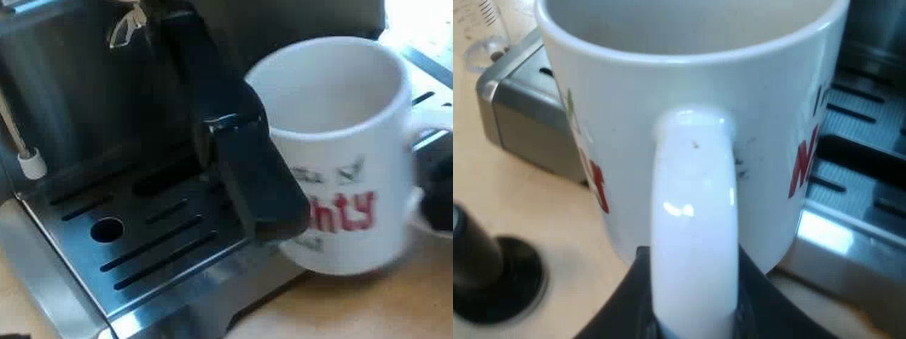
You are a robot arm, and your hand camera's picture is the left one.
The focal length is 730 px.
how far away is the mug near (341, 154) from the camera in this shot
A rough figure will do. It's roughly 323 mm from the lens.
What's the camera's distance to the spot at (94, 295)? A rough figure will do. Its depth is about 382 mm.
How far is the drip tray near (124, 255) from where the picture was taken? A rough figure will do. I'd estimate 400 mm.
